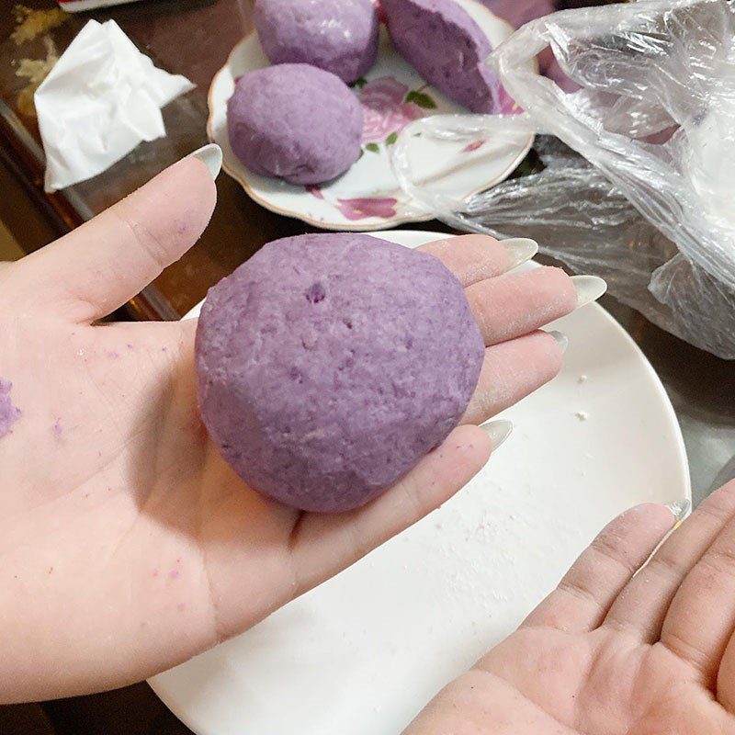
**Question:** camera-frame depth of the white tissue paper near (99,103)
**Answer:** roughly 17.6 in

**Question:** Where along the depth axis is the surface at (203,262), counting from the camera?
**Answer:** roughly 16.2 in

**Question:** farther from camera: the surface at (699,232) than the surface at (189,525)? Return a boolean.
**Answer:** true

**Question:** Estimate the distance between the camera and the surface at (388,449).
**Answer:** roughly 11.4 in

